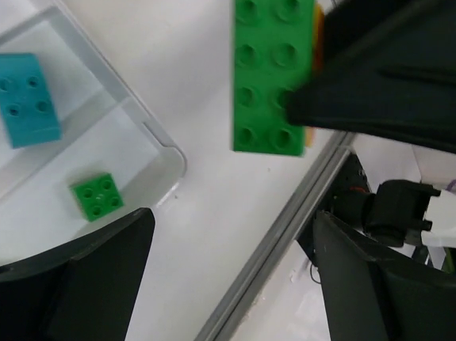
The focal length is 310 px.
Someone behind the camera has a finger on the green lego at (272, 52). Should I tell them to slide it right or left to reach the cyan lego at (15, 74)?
left

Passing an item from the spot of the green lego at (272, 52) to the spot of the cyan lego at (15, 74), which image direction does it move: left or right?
left

